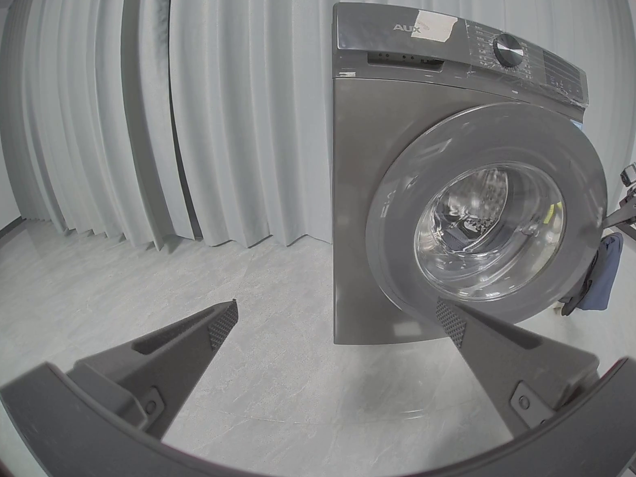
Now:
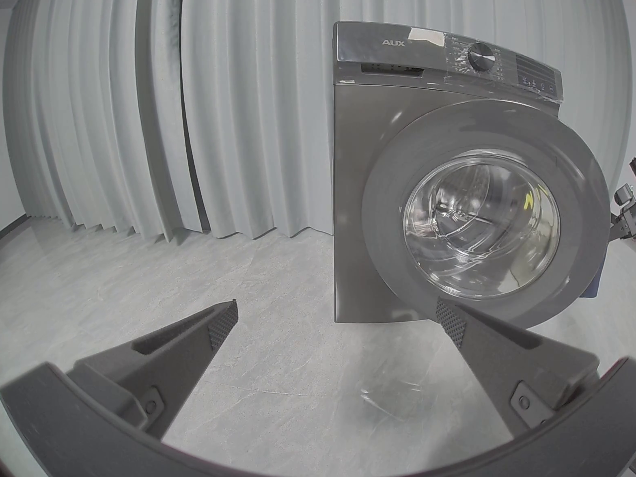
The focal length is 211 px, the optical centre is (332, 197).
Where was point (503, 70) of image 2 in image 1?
[530, 67]
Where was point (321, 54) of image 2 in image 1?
[320, 48]
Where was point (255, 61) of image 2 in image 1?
[248, 57]
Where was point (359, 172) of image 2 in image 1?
[364, 185]
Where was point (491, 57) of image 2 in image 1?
[519, 51]
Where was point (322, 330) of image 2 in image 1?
[320, 351]
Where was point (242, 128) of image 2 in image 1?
[234, 130]
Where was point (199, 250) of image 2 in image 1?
[190, 259]
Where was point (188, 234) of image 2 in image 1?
[180, 241]
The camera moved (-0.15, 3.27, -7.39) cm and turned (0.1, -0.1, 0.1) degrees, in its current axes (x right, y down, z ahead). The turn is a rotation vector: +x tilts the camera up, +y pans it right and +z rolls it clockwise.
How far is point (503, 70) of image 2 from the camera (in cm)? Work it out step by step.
Match in image 1: (530, 67)
Lens distortion: too large to triangulate
Depth by eye ≈ 32.5 cm
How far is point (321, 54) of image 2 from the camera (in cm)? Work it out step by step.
Match in image 1: (320, 48)
Lens distortion: too large to triangulate
Depth by eye ≈ 78.0 cm
